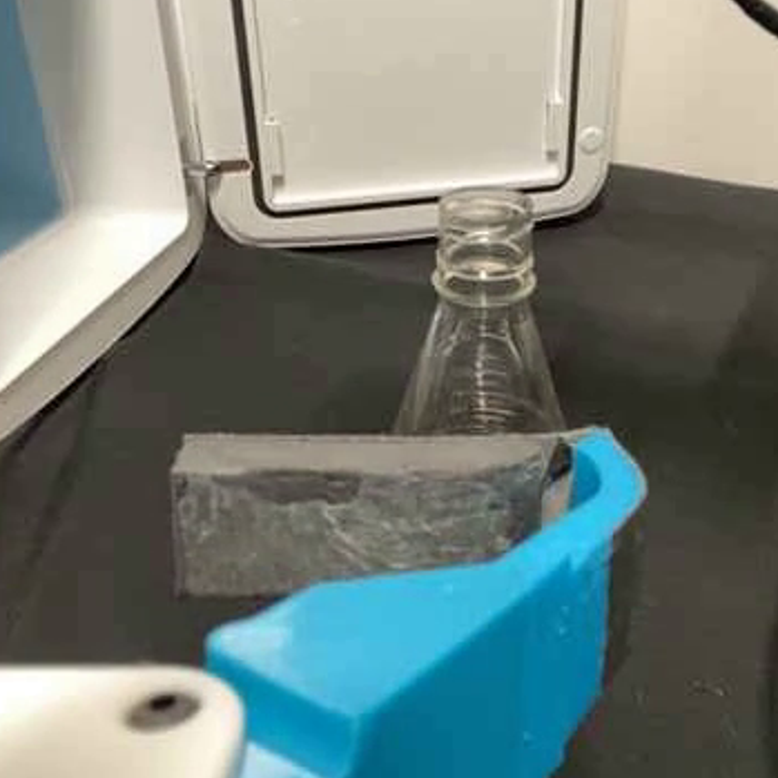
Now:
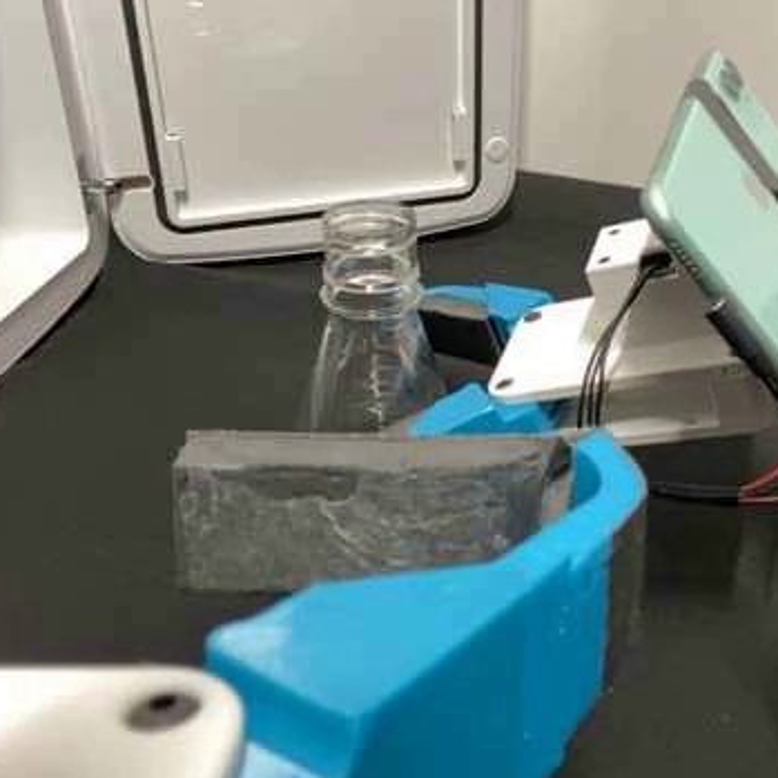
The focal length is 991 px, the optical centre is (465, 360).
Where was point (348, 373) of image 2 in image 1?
[454, 360]
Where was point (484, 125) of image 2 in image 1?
[579, 116]
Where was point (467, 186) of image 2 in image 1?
[559, 176]
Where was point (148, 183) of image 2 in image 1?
[246, 167]
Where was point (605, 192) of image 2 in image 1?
[695, 186]
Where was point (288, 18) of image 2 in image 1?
[390, 5]
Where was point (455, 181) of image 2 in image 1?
[548, 172]
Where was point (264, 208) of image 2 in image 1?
[357, 195]
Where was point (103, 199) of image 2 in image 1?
[203, 182]
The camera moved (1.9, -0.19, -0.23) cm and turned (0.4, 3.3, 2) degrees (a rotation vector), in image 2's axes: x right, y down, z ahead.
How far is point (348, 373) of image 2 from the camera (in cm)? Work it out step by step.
Match in image 1: (454, 360)
Lens distortion: small
With the camera's turn undone = (454, 360) rotated by (-0.4, -3.3, -2) degrees = (397, 368)
Disparity in x = 397 - 348 = 49 px
Pixels from centre = 397 - 465 = -68 px
Depth = (focal length * move right - pixels from centre * move ahead) / disparity = (991 * 1.9 - (-68) * (-0.23)) / 49 = (1882.9 - 15.64) / 49 = 1867.26 / 49 = 38.1 cm
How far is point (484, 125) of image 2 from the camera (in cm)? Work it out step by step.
Match in image 1: (579, 116)
Lens distortion: small
With the camera's turn undone = (579, 116) rotated by (-0.4, -3.3, -2) degrees = (513, 122)
Disparity in x = 513 - 484 = 29 px
Pixels from centre = 513 - 465 = 48 px
Depth = (focal length * move right - pixels from centre * move ahead) / disparity = (991 * 1.9 - 48 * (-0.23)) / 29 = (1882.9 - (-11.04)) / 29 = 1893.94 / 29 = 65.3 cm
